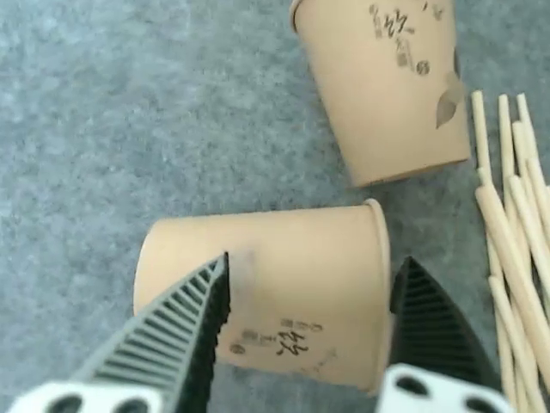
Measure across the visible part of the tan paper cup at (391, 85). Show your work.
Real size ≈ 5.4 cm
Endpoints: (320, 93), (458, 78)
Size in pixels = √((458 − 320)² + (93 − 78)²) = 139 px
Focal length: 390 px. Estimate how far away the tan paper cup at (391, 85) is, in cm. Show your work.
Distance from the camera = focal length × real size ÷ size in pixels = 390 × 5.4 ÷ 139 = 15.2 cm
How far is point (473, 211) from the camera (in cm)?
21.0
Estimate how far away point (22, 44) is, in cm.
19.4
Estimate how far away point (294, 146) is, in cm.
20.6
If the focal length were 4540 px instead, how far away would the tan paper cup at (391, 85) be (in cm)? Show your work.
Distance from the camera = focal length × real size ÷ size in pixels = 4540 × 5.4 ÷ 139 = 176.4 cm
